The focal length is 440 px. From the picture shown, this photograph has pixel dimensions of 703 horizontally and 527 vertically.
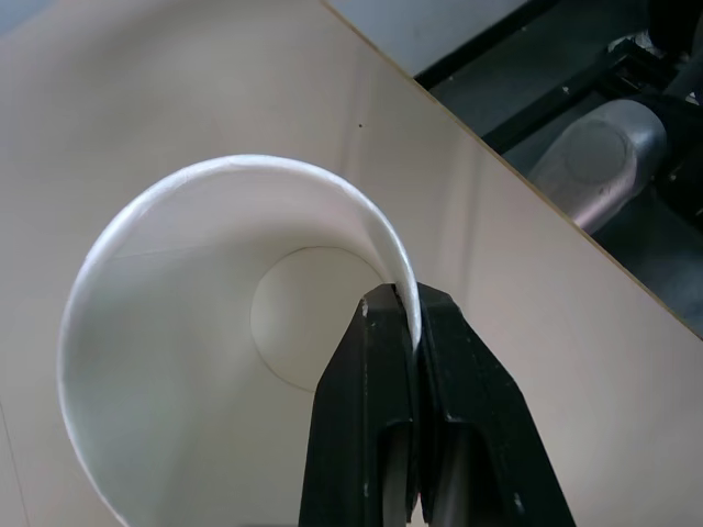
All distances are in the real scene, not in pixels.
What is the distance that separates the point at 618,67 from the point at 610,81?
0.050m

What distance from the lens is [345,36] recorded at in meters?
0.352

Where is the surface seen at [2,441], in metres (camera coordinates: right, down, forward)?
(-0.246, 0.124, 0.301)

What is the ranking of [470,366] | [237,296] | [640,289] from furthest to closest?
[640,289]
[237,296]
[470,366]

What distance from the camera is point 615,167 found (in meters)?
0.406

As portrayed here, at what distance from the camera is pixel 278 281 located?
0.143m

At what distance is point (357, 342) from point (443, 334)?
0.014m

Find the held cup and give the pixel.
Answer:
(220, 329)

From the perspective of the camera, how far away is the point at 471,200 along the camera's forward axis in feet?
0.932

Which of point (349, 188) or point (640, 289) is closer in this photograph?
point (349, 188)

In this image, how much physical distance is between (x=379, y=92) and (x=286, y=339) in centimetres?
24.3

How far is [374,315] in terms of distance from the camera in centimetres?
7.3

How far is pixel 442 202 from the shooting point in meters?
0.288

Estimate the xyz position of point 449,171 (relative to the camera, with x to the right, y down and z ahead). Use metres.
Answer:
(0.066, -0.064, 0.294)

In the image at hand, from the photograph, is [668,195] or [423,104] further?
[668,195]

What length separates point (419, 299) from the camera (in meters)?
0.076

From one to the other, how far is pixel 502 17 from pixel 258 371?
1.292 metres

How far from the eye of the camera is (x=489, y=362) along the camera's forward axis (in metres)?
0.066
